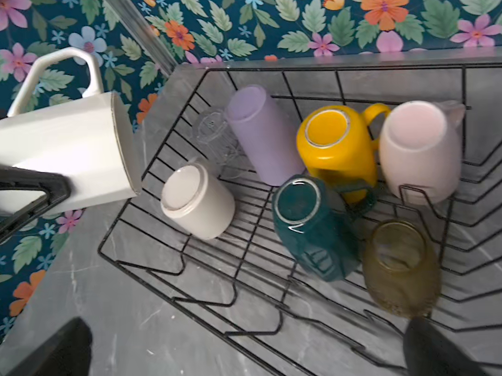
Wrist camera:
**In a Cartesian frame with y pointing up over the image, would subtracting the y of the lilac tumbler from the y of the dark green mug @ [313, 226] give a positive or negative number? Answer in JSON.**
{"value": "negative"}

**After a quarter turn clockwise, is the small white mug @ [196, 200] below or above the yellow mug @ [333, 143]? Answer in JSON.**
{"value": "above"}

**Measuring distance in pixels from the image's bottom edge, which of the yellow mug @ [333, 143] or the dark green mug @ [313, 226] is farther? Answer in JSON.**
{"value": "the yellow mug"}

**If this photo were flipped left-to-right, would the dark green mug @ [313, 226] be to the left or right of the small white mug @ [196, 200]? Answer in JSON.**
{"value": "left"}

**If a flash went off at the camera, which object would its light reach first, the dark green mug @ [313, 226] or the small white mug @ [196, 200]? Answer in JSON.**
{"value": "the dark green mug"}

